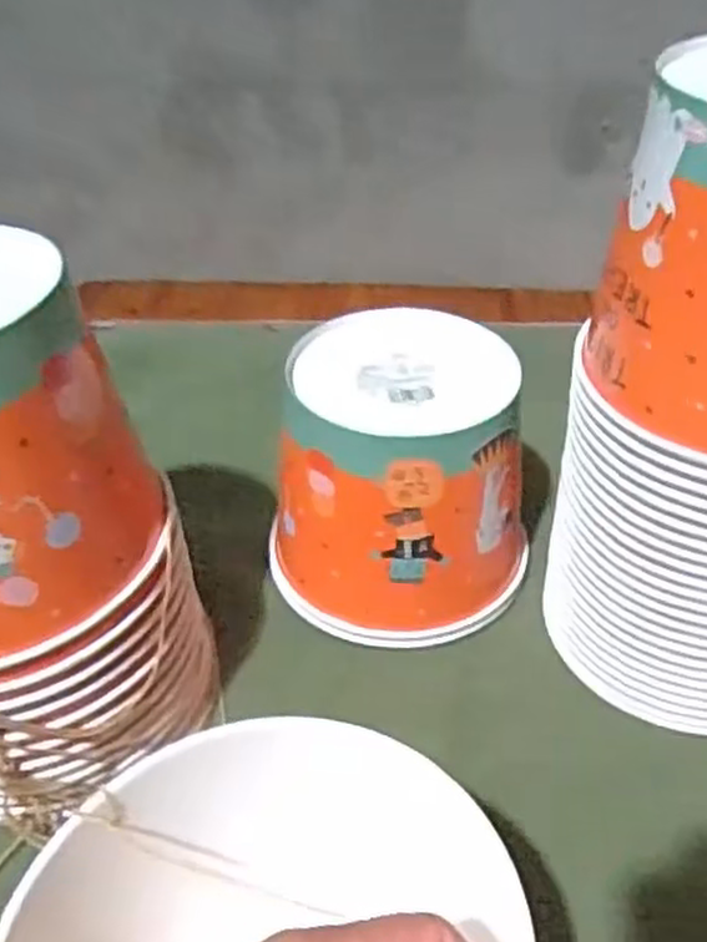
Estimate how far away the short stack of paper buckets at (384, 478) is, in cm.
53.1
